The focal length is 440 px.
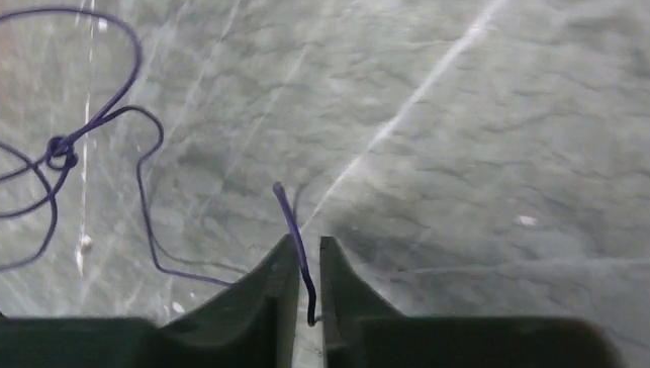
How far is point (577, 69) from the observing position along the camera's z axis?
4.38 inches

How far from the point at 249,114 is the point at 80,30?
0.378ft

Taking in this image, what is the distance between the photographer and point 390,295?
0.154 meters

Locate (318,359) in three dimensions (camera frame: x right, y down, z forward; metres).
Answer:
(-0.003, 0.072, 0.178)

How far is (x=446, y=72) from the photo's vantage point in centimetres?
12.9

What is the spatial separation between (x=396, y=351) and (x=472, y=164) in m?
0.107

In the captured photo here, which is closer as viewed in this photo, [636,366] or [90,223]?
[636,366]

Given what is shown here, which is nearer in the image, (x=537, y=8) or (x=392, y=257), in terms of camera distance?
(x=537, y=8)

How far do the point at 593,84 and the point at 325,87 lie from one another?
0.080 meters

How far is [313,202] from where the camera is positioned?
163 millimetres

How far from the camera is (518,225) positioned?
126 mm

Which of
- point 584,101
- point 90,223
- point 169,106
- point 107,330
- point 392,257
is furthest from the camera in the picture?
point 90,223

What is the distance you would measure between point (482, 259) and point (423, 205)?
0.080ft

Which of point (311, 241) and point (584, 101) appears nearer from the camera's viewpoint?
point (584, 101)

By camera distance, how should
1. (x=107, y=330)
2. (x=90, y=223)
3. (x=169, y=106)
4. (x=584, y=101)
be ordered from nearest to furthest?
(x=107, y=330) → (x=584, y=101) → (x=169, y=106) → (x=90, y=223)

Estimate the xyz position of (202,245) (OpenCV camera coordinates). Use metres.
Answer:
(-0.056, 0.028, 0.201)

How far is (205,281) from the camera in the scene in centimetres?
20.6

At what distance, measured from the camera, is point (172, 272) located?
0.218 meters

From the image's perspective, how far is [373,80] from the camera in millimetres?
141

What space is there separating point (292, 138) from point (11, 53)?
208 mm

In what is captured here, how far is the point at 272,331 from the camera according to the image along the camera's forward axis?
84mm

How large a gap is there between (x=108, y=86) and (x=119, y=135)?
0.080ft

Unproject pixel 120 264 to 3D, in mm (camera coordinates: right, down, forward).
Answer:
(-113, 45, 241)
